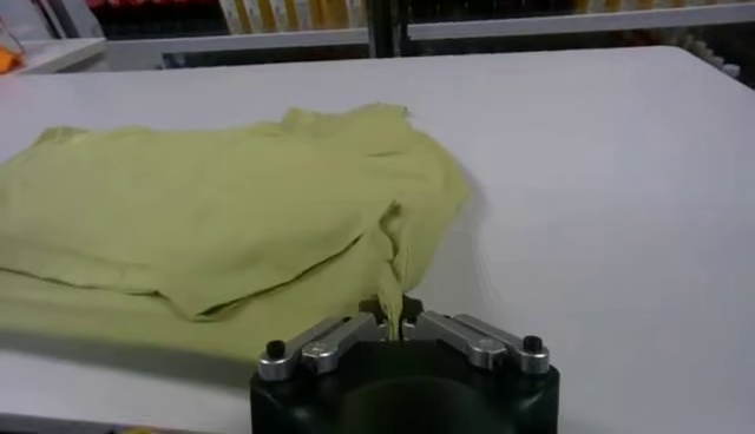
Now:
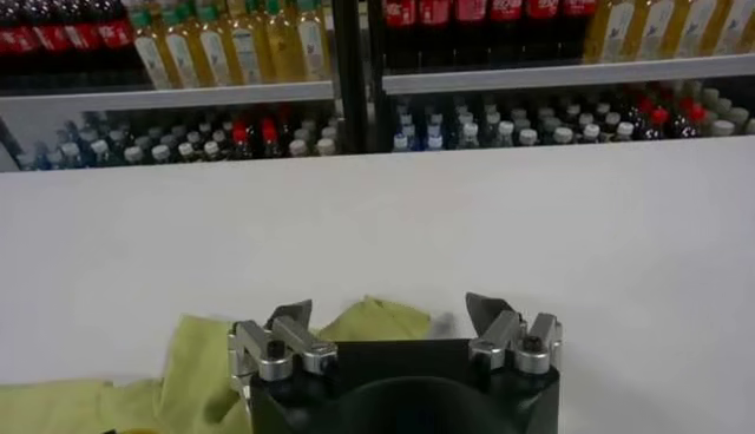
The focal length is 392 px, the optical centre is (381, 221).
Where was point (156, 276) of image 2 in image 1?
[267, 107]
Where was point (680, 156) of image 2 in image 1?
[582, 57]
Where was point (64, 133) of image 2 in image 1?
hidden
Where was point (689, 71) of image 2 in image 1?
[667, 20]
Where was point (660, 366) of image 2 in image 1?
[510, 129]
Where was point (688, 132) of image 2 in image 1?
hidden
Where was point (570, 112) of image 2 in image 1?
hidden
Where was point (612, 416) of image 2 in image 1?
[479, 142]
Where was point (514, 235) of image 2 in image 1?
[462, 91]
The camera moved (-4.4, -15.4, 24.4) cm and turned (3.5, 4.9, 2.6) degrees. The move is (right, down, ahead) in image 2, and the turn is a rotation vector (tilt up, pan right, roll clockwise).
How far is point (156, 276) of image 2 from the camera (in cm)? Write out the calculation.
In image 1: (267, 107)
Lens distortion: small
Corrected for the turn = (267, 107) rotated by (-3.5, -4.9, -2.6) degrees = (227, 136)
Shift in y = 136 - 276 = -140 px
Pixels from centre = 136 - 221 = -85 px
Depth = (focal length × move down - pixels from centre × move ahead) / shift = (392 × (-15.4) - (-85) × 24.4) / (-140) = (-6036.8 - (-2074)) / (-140) = -3962.8 / (-140) = 28.3 cm
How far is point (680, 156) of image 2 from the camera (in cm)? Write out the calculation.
In image 1: (582, 57)
Lens distortion: small
Corrected for the turn = (582, 57) rotated by (-3.5, -4.9, -2.6) degrees = (531, 82)
Shift in x = 531 - 680 = -149 px
Pixels from centre = 531 - 381 = 150 px
Depth = (focal length × move right - pixels from centre × move ahead) / shift = (392 × (-4.4) - 150 × 24.4) / (-149) = (-1724.8 - 3660) / (-149) = -5384.8 / (-149) = 36.1 cm
